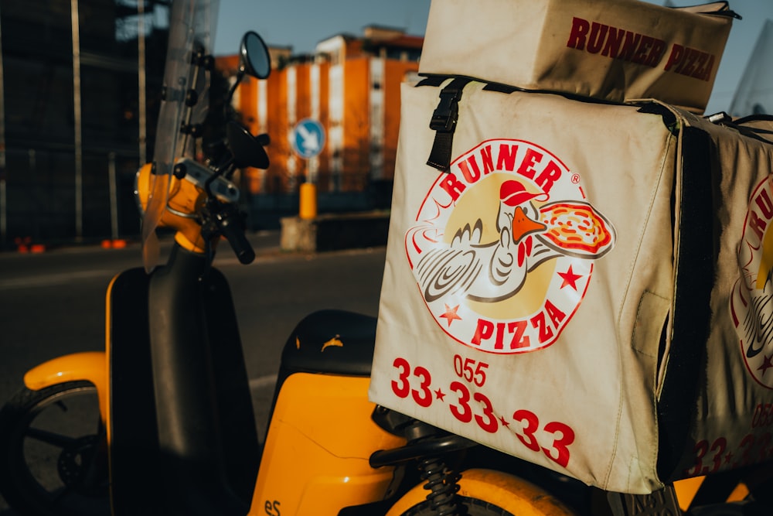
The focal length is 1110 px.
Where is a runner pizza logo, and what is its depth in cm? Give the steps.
Location: (505, 246)
Edges: (487, 350), (524, 141)
Apparent size = √((524 - 487)² + (350 - 141)²) = 212 px
Actual size ≈ 28.1 cm
Depth = focal length × actual size / apparent size = 1110 × 28.1 / 212 = 147.1 cm
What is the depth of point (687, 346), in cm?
136.8
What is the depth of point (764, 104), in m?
1.837
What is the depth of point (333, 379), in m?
1.759
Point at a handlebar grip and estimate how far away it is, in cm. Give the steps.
Location: (236, 238)
Edges: (225, 216), (250, 262)
Apparent size = √((250 - 225)² + (262 - 216)²) = 52 px
Actual size ≈ 9.8 cm
Depth = focal length × actual size / apparent size = 1110 × 9.8 / 52 = 209.2 cm
